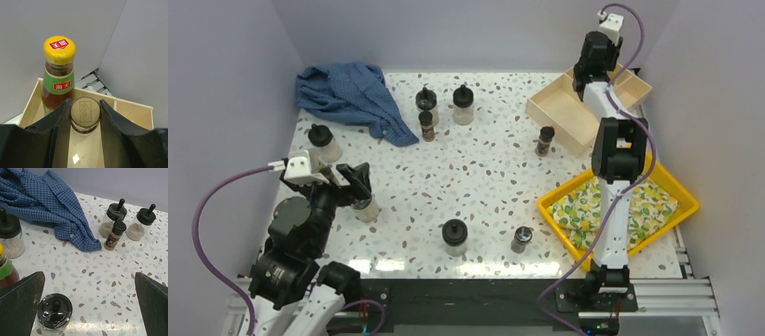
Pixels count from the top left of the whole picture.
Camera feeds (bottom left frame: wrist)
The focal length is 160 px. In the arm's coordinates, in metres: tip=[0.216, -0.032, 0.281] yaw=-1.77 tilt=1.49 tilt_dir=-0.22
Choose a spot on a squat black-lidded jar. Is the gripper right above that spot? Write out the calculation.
Squat black-lidded jar: at (54, 315)
Where the gripper would land: (68, 318)
Gap right in the picture ≈ -0.026 m
Gap up in the picture ≈ 0.002 m
Picture right, in the arm's axes = (cos(yaw), sin(yaw)) = (cos(-1.77), sin(-1.77)) = (-0.198, -0.980)
Picture up, in the arm's axes = (-sin(yaw), cos(yaw)) = (0.980, -0.198)
Move = gap right × picture right + gap up × picture up = -0.026 × (-0.198, -0.980) + 0.002 × (0.980, -0.198) = (0.007, 0.025) m
Goal = tip + move = (0.216, -0.032) + (0.007, 0.025) = (0.223, -0.007) m
Distance to move = √(0.007² + 0.025²) = 0.026 m
Lined up (within 0.02 m)? 0.026 ≥ 0.02, so no
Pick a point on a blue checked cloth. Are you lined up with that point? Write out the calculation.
Blue checked cloth: at (43, 200)
Where the gripper would land: (68, 318)
Gap right in the picture ≈ -0.113 m
Gap up in the picture ≈ 0.351 m
Picture right, in the arm's axes = (cos(yaw), sin(yaw)) = (cos(-1.77), sin(-1.77)) = (-0.198, -0.980)
Picture up, in the arm's axes = (-sin(yaw), cos(yaw)) = (0.980, -0.198)
Move = gap right × picture right + gap up × picture up = -0.113 × (-0.198, -0.980) + 0.351 × (0.980, -0.198) = (0.366, 0.041) m
Goal = tip + move = (0.216, -0.032) + (0.366, 0.041) = (0.582, 0.009) m
Distance to move = √(0.366² + 0.041²) = 0.368 m
Lined up (within 0.02 m)? 0.368 ≥ 0.02, so no
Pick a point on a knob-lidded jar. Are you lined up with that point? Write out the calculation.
Knob-lidded jar: at (5, 232)
Where the gripper would land: (68, 318)
Gap right in the picture ≈ -0.159 m
Gap up in the picture ≈ 0.169 m
Picture right, in the arm's axes = (cos(yaw), sin(yaw)) = (cos(-1.77), sin(-1.77)) = (-0.198, -0.980)
Picture up, in the arm's axes = (-sin(yaw), cos(yaw)) = (0.980, -0.198)
Move = gap right × picture right + gap up × picture up = -0.159 × (-0.198, -0.980) + 0.169 × (0.980, -0.198) = (0.197, 0.122) m
Goal = tip + move = (0.216, -0.032) + (0.197, 0.122) = (0.413, 0.090) m
Distance to move = √(0.197² + 0.122²) = 0.232 m
Lined up (within 0.02 m)? 0.232 ≥ 0.02, so no
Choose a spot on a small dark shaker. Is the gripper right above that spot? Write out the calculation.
Small dark shaker: at (114, 234)
Where the gripper would land: (68, 318)
Gap right in the picture ≈ 0.116 m
Gap up in the picture ≈ 0.251 m
Picture right, in the arm's axes = (cos(yaw), sin(yaw)) = (cos(-1.77), sin(-1.77)) = (-0.198, -0.980)
Picture up, in the arm's axes = (-sin(yaw), cos(yaw)) = (0.980, -0.198)
Move = gap right × picture right + gap up × picture up = 0.116 × (-0.198, -0.980) + 0.251 × (0.980, -0.198) = (0.223, -0.163) m
Goal = tip + move = (0.216, -0.032) + (0.223, -0.163) = (0.439, -0.195) m
Distance to move = √(0.223² + (-0.163)²) = 0.276 m
Lined up (within 0.02 m)? 0.276 ≥ 0.02, so no
